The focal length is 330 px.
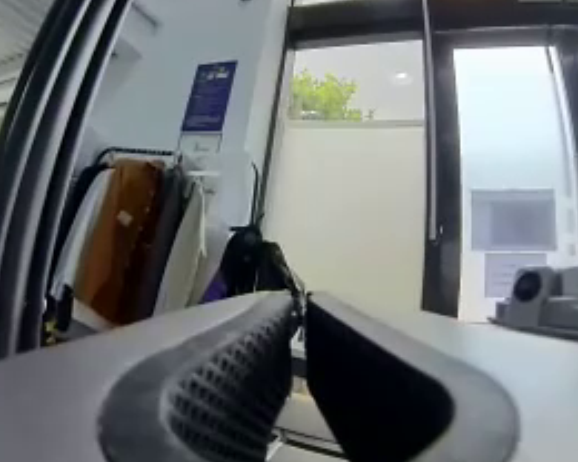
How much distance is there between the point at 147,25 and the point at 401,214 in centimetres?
213.6

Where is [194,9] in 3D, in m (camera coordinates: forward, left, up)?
(1.907, 0.676, 1.477)

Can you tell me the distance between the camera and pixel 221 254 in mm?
1381

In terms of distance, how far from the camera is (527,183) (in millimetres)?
1426

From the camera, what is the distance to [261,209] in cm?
186.9

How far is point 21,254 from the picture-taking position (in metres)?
0.16

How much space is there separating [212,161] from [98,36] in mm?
1379

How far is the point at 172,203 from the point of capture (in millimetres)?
1386

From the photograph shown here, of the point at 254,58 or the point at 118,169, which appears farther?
the point at 254,58

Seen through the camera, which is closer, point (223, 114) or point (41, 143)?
point (41, 143)

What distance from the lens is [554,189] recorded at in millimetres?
1373

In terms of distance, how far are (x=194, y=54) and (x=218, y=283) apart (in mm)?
1406

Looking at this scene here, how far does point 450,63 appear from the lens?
1572 millimetres

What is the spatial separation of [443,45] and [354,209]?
1075 millimetres

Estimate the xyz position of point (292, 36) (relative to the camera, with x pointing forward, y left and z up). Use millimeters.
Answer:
(1893, -18, 1233)

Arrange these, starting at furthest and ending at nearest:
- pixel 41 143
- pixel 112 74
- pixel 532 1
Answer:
pixel 112 74
pixel 532 1
pixel 41 143

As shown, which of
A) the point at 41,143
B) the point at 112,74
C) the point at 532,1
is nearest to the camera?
the point at 41,143

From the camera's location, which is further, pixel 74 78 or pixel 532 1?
pixel 532 1

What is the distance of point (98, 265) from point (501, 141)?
193.3 centimetres

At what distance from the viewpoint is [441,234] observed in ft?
5.08

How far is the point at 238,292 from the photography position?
1364mm

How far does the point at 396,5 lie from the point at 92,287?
7.047ft

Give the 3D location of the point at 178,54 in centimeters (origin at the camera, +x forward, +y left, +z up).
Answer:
(189.6, 73.3, 110.6)
